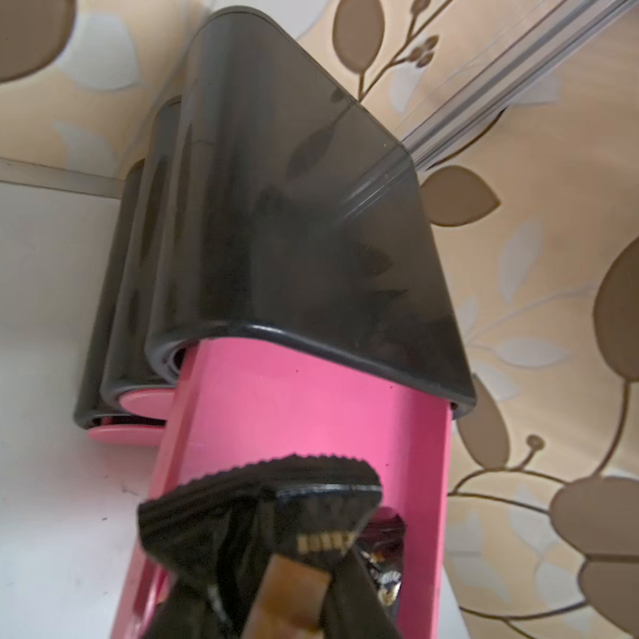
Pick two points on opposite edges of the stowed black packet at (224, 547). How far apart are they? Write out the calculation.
Physical size ≈ 4.2 cm
Opposite edges: (144, 547), (352, 547)
Size in the image = 352 − 144 = 208 px
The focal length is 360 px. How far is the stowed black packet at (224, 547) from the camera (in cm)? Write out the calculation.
Depth = focal length × physical size ÷ size in the image = 360 × 4.2 ÷ 208 = 7.3 cm
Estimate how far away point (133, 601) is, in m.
0.111
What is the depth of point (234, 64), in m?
0.180
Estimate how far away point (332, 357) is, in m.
0.137
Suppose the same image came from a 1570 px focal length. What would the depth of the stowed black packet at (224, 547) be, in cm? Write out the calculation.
Depth = focal length × physical size ÷ size in the image = 1570 × 4.2 ÷ 208 = 31.7 cm
